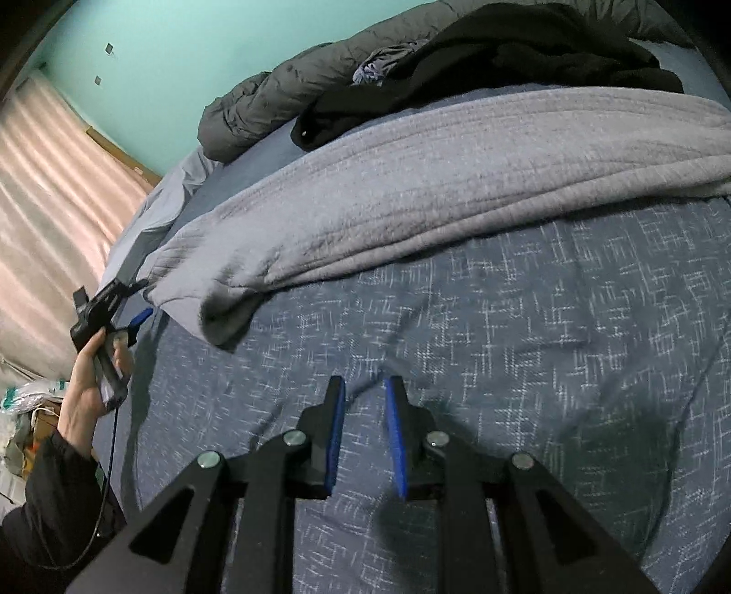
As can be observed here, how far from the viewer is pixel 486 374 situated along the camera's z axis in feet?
0.425

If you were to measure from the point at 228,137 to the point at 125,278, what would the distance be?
611 millimetres

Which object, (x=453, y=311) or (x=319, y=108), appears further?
(x=319, y=108)

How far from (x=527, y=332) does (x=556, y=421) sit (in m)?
0.047

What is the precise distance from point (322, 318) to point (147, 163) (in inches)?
82.32

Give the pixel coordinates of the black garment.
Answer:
(480, 60)

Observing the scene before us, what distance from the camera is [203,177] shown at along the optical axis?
1018 mm

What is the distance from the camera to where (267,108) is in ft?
2.108

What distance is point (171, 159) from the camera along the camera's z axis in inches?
49.40

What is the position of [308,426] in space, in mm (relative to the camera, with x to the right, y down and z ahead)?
(-20, 39, 93)

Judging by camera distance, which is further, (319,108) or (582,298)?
(319,108)

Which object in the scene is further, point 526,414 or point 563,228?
point 563,228

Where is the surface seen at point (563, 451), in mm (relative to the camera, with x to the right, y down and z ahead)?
(87, 60, 91)

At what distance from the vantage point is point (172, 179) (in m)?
1.023

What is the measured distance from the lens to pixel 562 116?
0.481 ft

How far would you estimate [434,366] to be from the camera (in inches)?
5.76

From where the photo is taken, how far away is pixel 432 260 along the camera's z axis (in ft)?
0.572

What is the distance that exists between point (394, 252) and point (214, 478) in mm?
165
